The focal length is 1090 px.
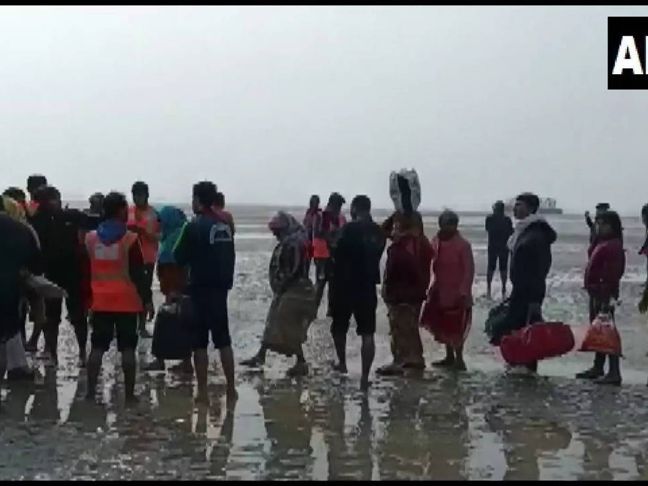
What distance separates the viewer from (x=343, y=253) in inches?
415

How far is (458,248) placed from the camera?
1131cm

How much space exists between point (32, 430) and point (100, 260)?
5.37 ft

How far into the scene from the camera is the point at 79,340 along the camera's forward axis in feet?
36.8

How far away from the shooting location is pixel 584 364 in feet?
39.5

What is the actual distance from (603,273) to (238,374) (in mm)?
3715

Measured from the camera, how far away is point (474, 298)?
19.0 metres

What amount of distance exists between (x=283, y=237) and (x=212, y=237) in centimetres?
171

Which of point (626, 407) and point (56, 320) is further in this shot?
point (56, 320)

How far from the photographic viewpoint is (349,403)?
363 inches

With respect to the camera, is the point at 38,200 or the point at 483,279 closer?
the point at 38,200

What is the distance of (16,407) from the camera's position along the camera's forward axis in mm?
8823

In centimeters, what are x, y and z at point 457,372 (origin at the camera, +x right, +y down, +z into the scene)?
(135, 132, 1112)

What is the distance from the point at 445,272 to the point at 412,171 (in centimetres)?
109

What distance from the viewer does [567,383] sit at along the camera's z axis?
1056 centimetres

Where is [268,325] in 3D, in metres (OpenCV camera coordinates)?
(-0.55, 0.81, 10.83)

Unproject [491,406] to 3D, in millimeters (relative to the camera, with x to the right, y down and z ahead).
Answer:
(1415, 1375, 9259)

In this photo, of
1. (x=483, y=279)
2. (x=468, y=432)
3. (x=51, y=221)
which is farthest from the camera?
(x=483, y=279)

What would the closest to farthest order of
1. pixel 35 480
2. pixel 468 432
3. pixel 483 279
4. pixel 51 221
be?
pixel 35 480 → pixel 468 432 → pixel 51 221 → pixel 483 279

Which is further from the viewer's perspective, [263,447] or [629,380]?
[629,380]

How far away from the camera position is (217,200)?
9568 mm

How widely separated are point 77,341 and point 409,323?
410 cm

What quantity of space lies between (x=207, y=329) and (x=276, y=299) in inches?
72.6
